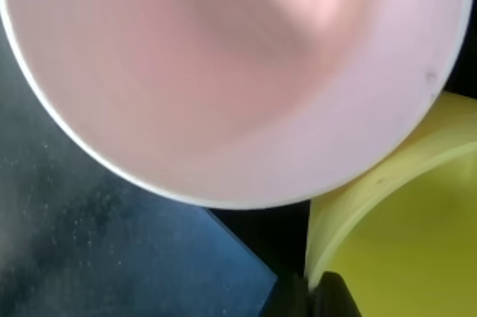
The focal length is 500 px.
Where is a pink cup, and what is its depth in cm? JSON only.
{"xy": [232, 29], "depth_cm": 15.3}
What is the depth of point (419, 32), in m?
0.094
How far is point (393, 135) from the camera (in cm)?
9.1
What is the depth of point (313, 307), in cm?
8.6
